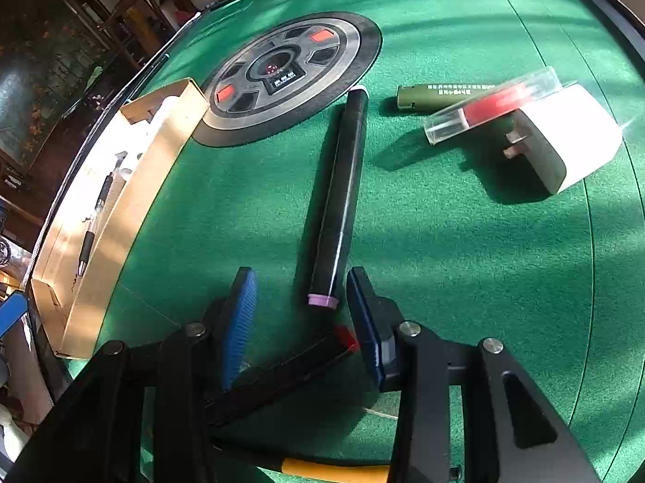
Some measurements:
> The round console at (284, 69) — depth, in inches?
The camera is 10.5 in from the round console at (284, 69).
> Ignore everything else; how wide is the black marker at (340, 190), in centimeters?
Around 1.6 cm across.
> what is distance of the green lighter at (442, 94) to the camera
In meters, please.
Maybe 0.154 m.
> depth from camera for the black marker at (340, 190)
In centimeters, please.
Roughly 15.2 cm from the viewpoint.
